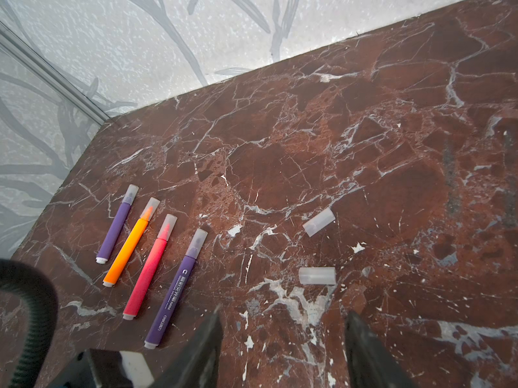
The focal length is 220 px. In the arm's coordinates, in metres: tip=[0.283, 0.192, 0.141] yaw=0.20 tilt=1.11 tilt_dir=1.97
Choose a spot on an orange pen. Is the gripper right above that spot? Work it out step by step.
Orange pen: pixel (111, 278)
Spot straight below the gripper: (335, 340)
Offset right in the picture ≈ -0.308 m
Offset up in the picture ≈ 0.074 m
Picture right, in the arm's axes = (cos(yaw), sin(yaw)) = (cos(0.20), sin(0.20)) = (0.980, 0.199)
Picture up, in the arm's axes = (-sin(yaw), cos(yaw)) = (-0.199, 0.980)
Move = offset right * picture right + offset up * picture up = -0.308 * (0.980, 0.199) + 0.074 * (-0.199, 0.980) = (-0.317, 0.011) m
Goal = tip + move = (0.283, 0.192) + (-0.317, 0.011) = (-0.034, 0.203) m
Length of the move = sqrt((-0.317)^2 + 0.011^2) = 0.317 m
Lined up (within 0.02 m)? 0.317 >= 0.02, so no
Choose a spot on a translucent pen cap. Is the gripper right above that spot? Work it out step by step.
Translucent pen cap: pixel (200, 236)
Spot straight below the gripper: (335, 340)
Offset right in the picture ≈ -0.164 m
Offset up in the picture ≈ 0.113 m
Picture right, in the arm's axes = (cos(yaw), sin(yaw)) = (cos(0.20), sin(0.20)) = (0.980, 0.199)
Picture up, in the arm's axes = (-sin(yaw), cos(yaw)) = (-0.199, 0.980)
Move = offset right * picture right + offset up * picture up = -0.164 * (0.980, 0.199) + 0.113 * (-0.199, 0.980) = (-0.183, 0.078) m
Goal = tip + move = (0.283, 0.192) + (-0.183, 0.078) = (0.100, 0.270) m
Length of the move = sqrt((-0.183)^2 + 0.078^2) = 0.199 m
Lined up (within 0.02 m)? 0.199 >= 0.02, so no
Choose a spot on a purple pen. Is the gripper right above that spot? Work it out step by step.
Purple pen: pixel (161, 322)
Spot straight below the gripper: (335, 340)
Offset right in the picture ≈ -0.195 m
Offset up in the picture ≈ 0.017 m
Picture right, in the arm's axes = (cos(yaw), sin(yaw)) = (cos(0.20), sin(0.20)) = (0.980, 0.199)
Picture up, in the arm's axes = (-sin(yaw), cos(yaw)) = (-0.199, 0.980)
Move = offset right * picture right + offset up * picture up = -0.195 * (0.980, 0.199) + 0.017 * (-0.199, 0.980) = (-0.194, -0.022) m
Goal = tip + move = (0.283, 0.192) + (-0.194, -0.022) = (0.089, 0.170) m
Length of the move = sqrt((-0.194)^2 + (-0.022)^2) = 0.195 m
Lined up (within 0.02 m)? 0.195 >= 0.02, so no
